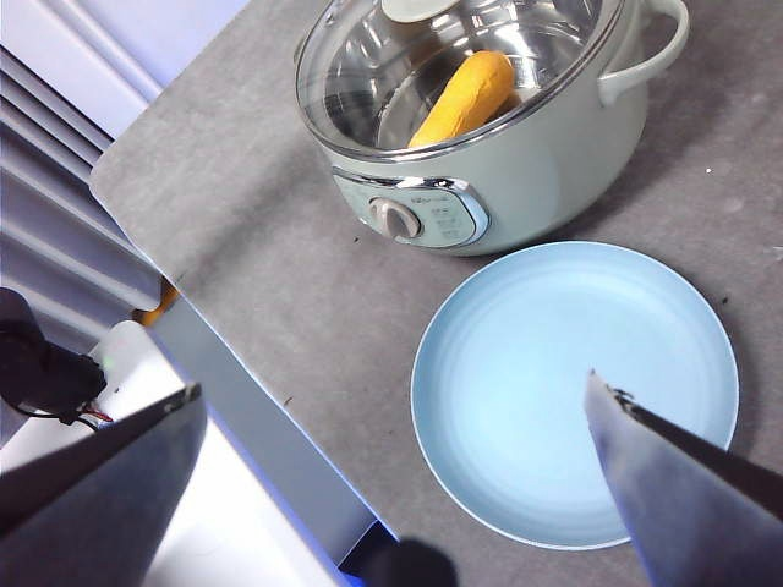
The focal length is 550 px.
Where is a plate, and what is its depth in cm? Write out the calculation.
Location: (575, 391)
Endpoints: (452, 497), (686, 280)
Apparent size = √((686 − 452)² + (497 − 280)²) = 319 px
Actual size ≈ 19.9 cm
Distance from the camera = focal length × actual size / apparent size = 550 × 19.9 / 319 = 34.3 cm
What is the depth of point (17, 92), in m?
1.163
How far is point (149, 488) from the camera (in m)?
0.104
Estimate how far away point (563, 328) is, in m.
0.383
